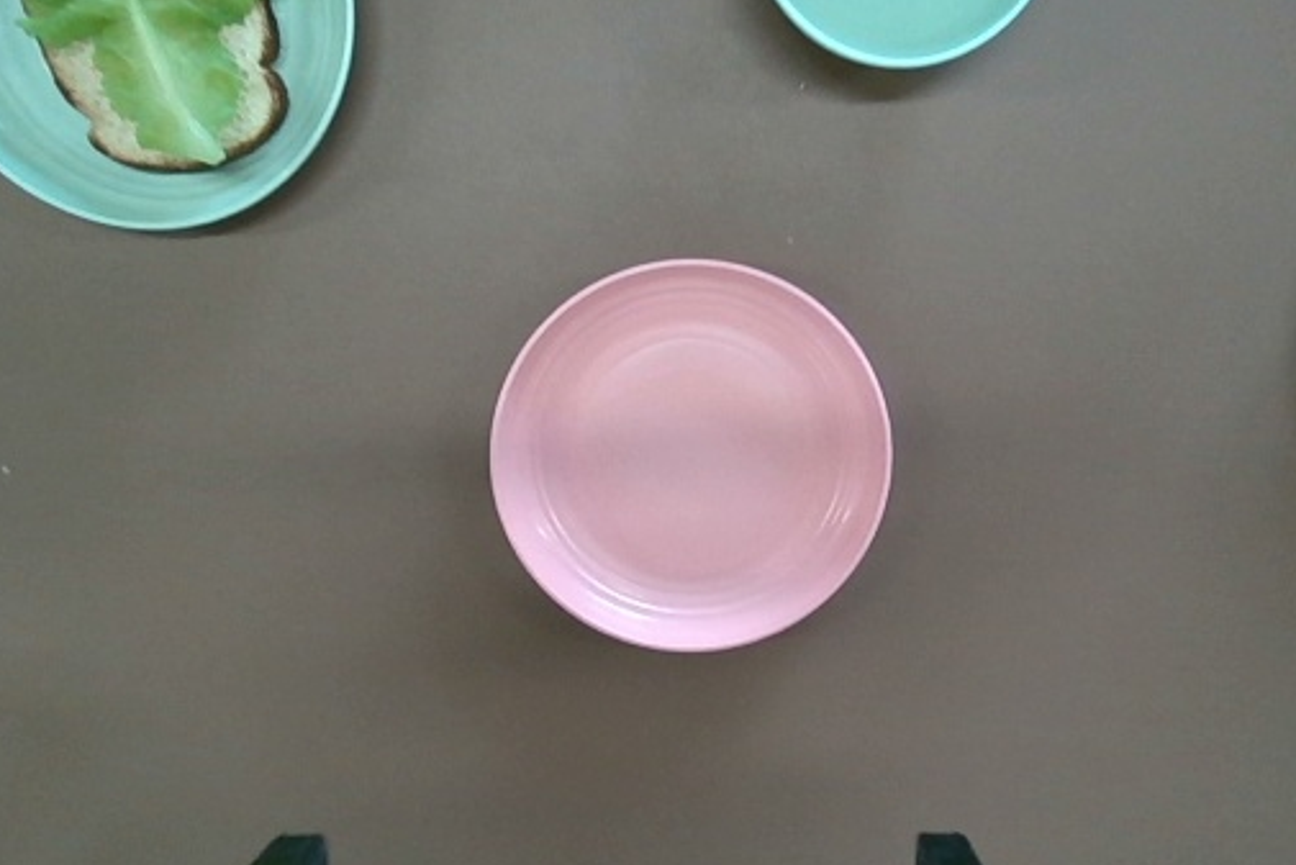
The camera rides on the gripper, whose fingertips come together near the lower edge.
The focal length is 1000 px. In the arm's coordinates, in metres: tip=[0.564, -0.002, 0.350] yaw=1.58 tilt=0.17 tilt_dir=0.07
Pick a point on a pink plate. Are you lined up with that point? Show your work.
Pink plate: pixel (694, 429)
Going straight down, the gripper lands at: (659, 422)
Error right in the picture ≈ 0.018 m
Error up in the picture ≈ -0.004 m
Picture right, in the arm's axes = (cos(yaw), sin(yaw)) = (cos(1.58), sin(1.58)) = (-0.009, 1.000)
Picture up, in the arm's axes = (-sin(yaw), cos(yaw)) = (-1.000, -0.009)
Move = error right × picture right + error up × picture up = 0.018 × (-0.009, 1.000) + (-0.004) × (-1.000, -0.009) = (0.004, 0.018) m
New position = tip + move = (0.564, -0.002) + (0.004, 0.018) = (0.568, 0.016) m
Length of the move = √(0.004² + 0.018²) = 0.018 m
Lined up (within 0.02 m)? 0.018 < 0.02, so yes
